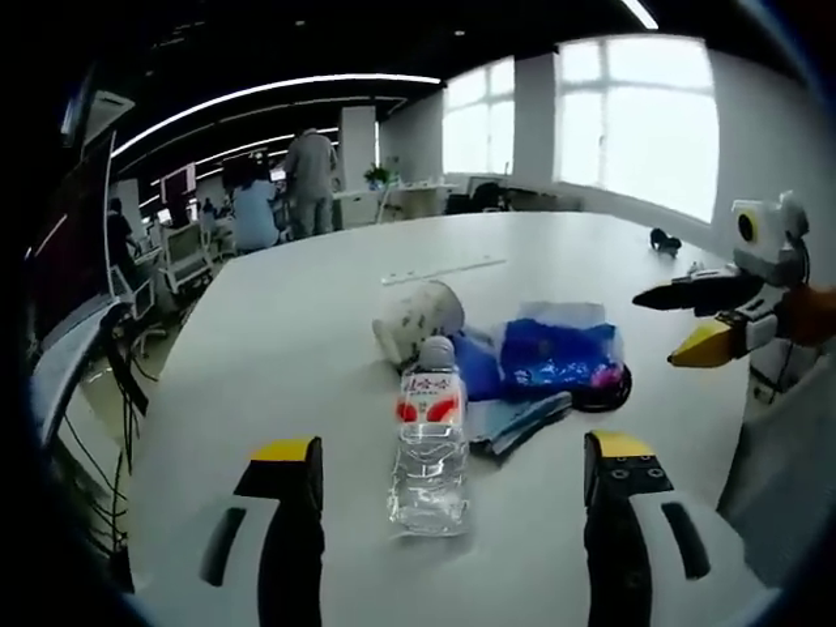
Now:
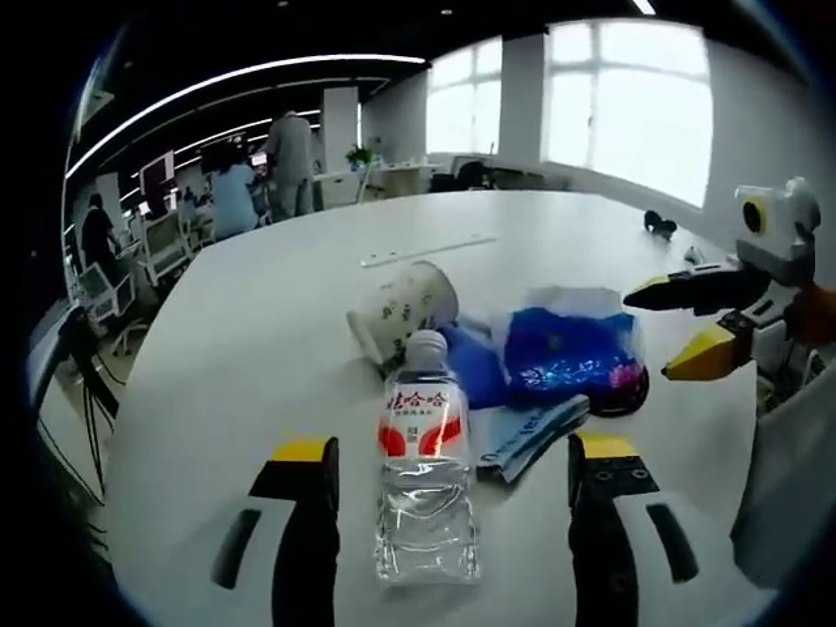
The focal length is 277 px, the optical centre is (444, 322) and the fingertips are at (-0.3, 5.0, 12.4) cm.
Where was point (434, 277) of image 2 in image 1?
[444, 294]
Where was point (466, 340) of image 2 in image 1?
[472, 347]
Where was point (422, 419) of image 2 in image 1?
[430, 397]
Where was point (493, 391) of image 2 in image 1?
[489, 386]
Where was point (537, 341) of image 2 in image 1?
[529, 347]
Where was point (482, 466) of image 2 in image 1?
[476, 442]
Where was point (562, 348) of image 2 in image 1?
[551, 352]
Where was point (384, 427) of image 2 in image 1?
[401, 405]
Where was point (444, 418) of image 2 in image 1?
[446, 398]
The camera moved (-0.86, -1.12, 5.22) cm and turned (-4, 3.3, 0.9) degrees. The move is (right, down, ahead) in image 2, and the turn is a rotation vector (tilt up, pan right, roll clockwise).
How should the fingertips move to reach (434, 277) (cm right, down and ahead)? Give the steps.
Same point in image 1: (444, 294)
Lens distortion: small
Without the rotation = (444, 294) rotated by (4, -3.3, -0.9) degrees = (427, 274)
Shift in x = 427 - 434 = -7 px, too small to triangulate
Depth by eye ≈ 23.0 cm
Right of the camera = (x - centre x) * depth / focal length = (434 - 444) * 23.0 / 277 = -0.8 cm
Down from the camera = (y - centre y) * depth / focal length = (277 - 322) * 23.0 / 277 = -3.7 cm
From the fingertips = (right, down, depth) - fingertips = (-0.8, -3.7, 23.0) - (-0.3, 5.0, 12.4) = (-0.5, -8.7, 10.6) cm
Is that point where the fingertips would close? no
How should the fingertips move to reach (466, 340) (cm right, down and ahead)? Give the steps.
Same point in image 1: (472, 347)
Lens distortion: small
Without the rotation = (472, 347) rotated by (4, -3.3, -0.9) degrees = (456, 327)
Shift in y = 327 - 340 = -13 px
Pixels from centre = 327 - 322 = 5 px
Depth = (focal length * move down - pixels from centre * move ahead) / shift = (277 * (-1.12) - 5 * 5.22) / (-13) = (-310.24 - 26.1) / (-13) = -336.34 / (-13) = 25.9 cm
Right of the camera = (x - centre x) * depth / focal length = (466 - 444) * 25.9 / 277 = 2.1 cm
Down from the camera = (y - centre y) * depth / focal length = (340 - 322) * 25.9 / 277 = 1.7 cm
From the fingertips = (right, down, depth) - fingertips = (2.1, 1.7, 25.9) - (-0.3, 5.0, 12.4) = (2.4, -3.3, 13.5) cm
Is that point where the fingertips would close? no
